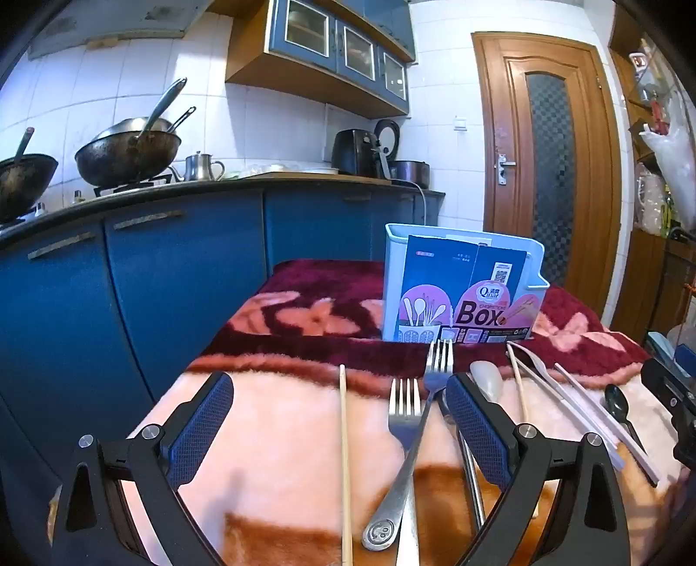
Prompt: So is pixel (317, 451) further from the camera than 20 cm, would you say?
Response: No.

Prompt: What's farther from the viewpoint: pixel (328, 70) or pixel (510, 148)? Answer in a sentence.
Response: As for pixel (328, 70) and pixel (510, 148), the farther away is pixel (510, 148).

Prompt: In this picture, how far from the camera is pixel (259, 416)? Answer in a sentence.
Response: The distance from the camera to pixel (259, 416) is 17.3 cm.

Prompt: Between pixel (441, 368) and pixel (388, 198), which is nearer the lens? Answer in a sentence.
Response: For pixel (388, 198) versus pixel (441, 368), closer to the camera is pixel (441, 368).

Prompt: At what distance from the camera does pixel (390, 434) appear? Answer in a sentence.
Response: Measured from the camera, pixel (390, 434) is 15.9 cm away.

